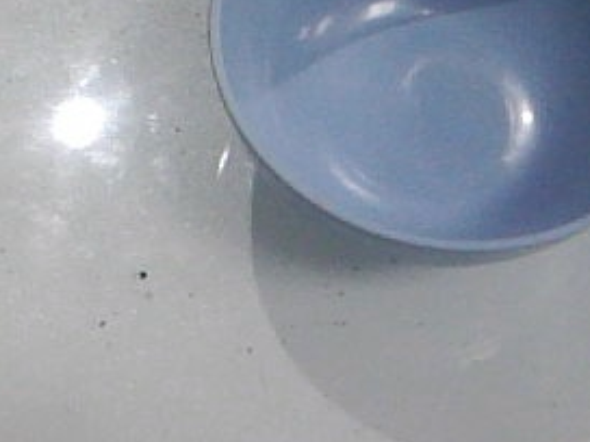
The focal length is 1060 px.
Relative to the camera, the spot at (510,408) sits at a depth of twelve inches.
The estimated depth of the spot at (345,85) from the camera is fourteen inches.
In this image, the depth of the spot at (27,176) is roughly thirteen inches.
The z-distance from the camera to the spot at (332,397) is twelve inches.
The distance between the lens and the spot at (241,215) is thirteen inches.
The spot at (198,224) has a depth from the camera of thirteen inches.
